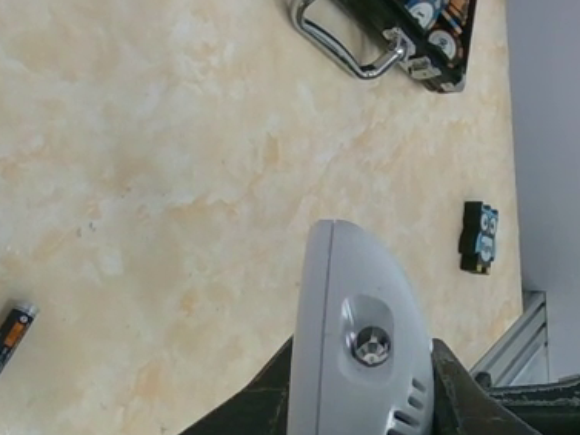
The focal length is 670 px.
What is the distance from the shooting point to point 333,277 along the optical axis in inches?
3.90

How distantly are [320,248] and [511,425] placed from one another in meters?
0.038

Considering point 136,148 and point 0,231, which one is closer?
point 0,231

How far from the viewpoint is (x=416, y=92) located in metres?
0.573

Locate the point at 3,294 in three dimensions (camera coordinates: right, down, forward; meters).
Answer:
(-0.120, 0.033, 0.295)

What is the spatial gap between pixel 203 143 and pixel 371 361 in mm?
301

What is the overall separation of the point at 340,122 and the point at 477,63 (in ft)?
0.849

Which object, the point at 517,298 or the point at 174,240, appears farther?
the point at 517,298

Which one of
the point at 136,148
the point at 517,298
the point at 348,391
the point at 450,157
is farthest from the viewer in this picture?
the point at 517,298

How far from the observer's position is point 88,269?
12.86 inches

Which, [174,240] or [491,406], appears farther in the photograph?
[174,240]

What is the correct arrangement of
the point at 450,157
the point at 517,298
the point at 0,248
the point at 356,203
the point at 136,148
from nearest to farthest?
the point at 0,248 < the point at 136,148 < the point at 356,203 < the point at 450,157 < the point at 517,298

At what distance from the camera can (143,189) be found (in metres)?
0.351

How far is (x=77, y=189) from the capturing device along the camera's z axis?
32.2cm

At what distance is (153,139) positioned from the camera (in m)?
0.356

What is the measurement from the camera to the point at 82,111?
1.063ft

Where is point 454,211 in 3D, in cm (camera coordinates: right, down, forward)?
(16.2, -0.6, 64.0)

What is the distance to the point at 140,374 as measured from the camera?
350 millimetres

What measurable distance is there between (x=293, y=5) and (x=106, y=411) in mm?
265

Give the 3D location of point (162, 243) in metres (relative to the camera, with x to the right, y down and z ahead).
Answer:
(-0.066, 0.014, 0.361)

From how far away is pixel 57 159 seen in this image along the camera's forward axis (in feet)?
1.033

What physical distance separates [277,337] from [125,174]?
155mm

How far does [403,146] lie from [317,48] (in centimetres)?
13.4
